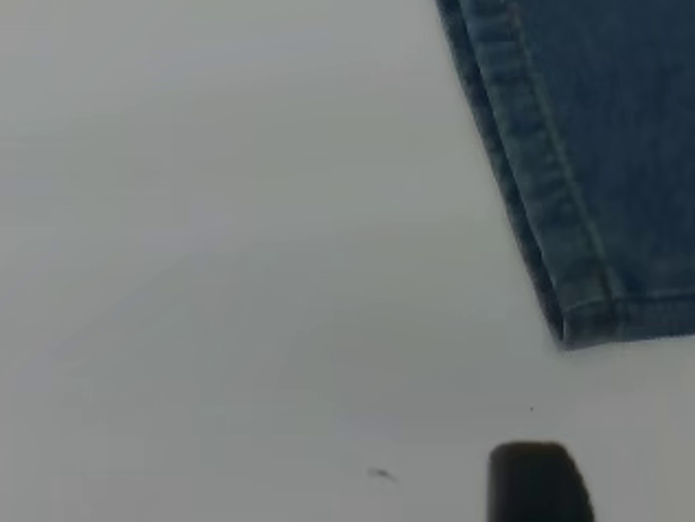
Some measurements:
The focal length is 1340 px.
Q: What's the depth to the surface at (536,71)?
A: 43.8 cm.
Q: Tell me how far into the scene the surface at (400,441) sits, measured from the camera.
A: 41.3 cm.
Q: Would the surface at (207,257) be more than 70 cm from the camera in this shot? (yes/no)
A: No.
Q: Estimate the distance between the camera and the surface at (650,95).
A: 43.4 cm.
